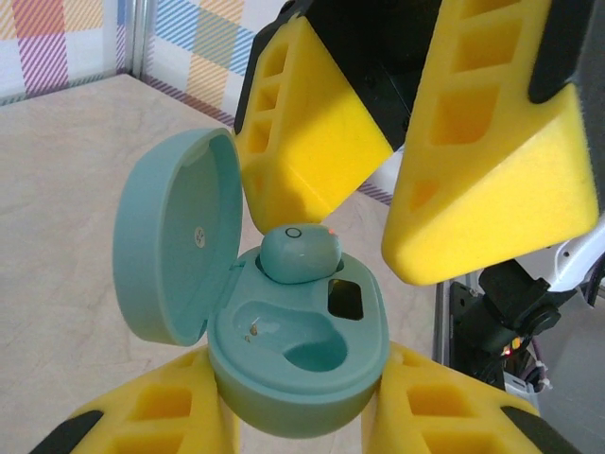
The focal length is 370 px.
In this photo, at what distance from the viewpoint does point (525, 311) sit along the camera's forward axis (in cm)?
40.3

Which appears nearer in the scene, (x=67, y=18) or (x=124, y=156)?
(x=124, y=156)

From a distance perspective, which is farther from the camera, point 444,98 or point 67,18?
point 67,18

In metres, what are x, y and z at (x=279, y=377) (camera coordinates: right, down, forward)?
(-0.003, 0.026, 0.065)

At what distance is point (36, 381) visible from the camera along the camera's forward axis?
0.300 metres

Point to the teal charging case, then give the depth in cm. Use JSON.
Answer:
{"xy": [284, 388], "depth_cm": 6.4}

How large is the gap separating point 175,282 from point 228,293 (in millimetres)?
17

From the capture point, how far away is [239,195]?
0.351ft

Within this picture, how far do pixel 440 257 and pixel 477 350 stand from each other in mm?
488

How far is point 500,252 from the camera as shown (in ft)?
0.227

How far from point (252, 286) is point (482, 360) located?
48.0cm

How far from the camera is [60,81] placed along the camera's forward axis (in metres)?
0.657

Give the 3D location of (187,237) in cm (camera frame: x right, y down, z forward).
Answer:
(-2.3, 0.2, 7.8)

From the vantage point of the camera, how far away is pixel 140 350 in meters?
0.348

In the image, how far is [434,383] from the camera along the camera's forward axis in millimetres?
68

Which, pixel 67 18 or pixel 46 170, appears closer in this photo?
pixel 46 170

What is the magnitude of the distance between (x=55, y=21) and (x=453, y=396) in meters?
0.770

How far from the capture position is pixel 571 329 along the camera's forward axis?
0.603 m
